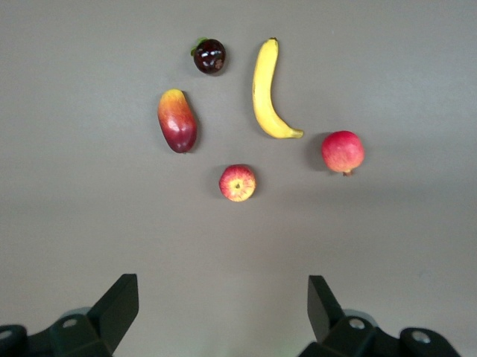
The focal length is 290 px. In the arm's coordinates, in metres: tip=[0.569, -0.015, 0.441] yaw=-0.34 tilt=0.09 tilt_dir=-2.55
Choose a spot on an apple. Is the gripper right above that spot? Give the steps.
Apple: pixel (238, 183)
Going straight down, the gripper lands at: (246, 181)
Error right in the image ≈ -0.015 m
Error up in the image ≈ -0.003 m
Image right, in the arm's axes = (cos(yaw), sin(yaw)) = (cos(-0.34), sin(-0.34)) = (0.943, -0.333)
Image up, in the arm's axes = (-sin(yaw), cos(yaw)) = (0.333, 0.943)
Move = error right × image right + error up × image up = -0.015 × (0.943, -0.333) + (-0.003) × (0.333, 0.943) = (-0.015, 0.002) m
Target = tip + move = (0.569, -0.015) + (-0.015, 0.002) = (0.554, -0.013) m
Distance to move = √((-0.015)² + 0.002²) = 0.015 m
Lined up (within 0.02 m)? 0.015 < 0.02, so yes
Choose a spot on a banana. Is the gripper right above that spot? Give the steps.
Banana: pixel (267, 93)
Going straight down, the gripper lands at: (246, 181)
Error right in the image ≈ 0.041 m
Error up in the image ≈ 0.163 m
Image right, in the arm's axes = (cos(yaw), sin(yaw)) = (cos(-0.34), sin(-0.34)) = (0.943, -0.333)
Image up, in the arm's axes = (-sin(yaw), cos(yaw)) = (0.333, 0.943)
Move = error right × image right + error up × image up = 0.041 × (0.943, -0.333) + 0.163 × (0.333, 0.943) = (0.093, 0.140) m
Target = tip + move = (0.569, -0.015) + (0.093, 0.140) = (0.662, 0.125) m
Distance to move = √(0.093² + 0.140²) = 0.168 m
Lined up (within 0.02 m)? 0.168 ≥ 0.02, so no
